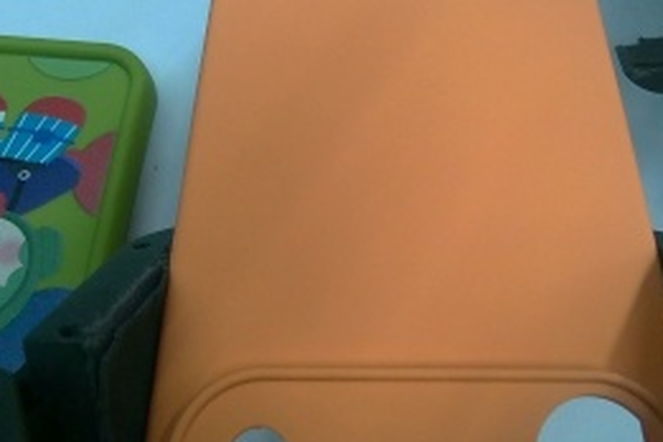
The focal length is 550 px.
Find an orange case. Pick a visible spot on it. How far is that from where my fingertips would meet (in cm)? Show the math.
Where the fingertips would meet: pixel (407, 260), depth ≈ 11.4 cm
Orange case: pixel (417, 285), depth ≈ 7.4 cm
Forward = object depth - fingertip depth = 7.4 - 11.4 = -4.0 cm
Right of the fingertips ≈ -0.2 cm
Down from the fingertips ≈ 0.1 cm
Total distance = √(forward² + right² + down²) = √((-4.0)² + (-0.2)² + 0.1²) = 4.0 cm
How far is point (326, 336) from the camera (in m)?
0.071
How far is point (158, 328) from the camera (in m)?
0.073
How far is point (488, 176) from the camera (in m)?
0.081
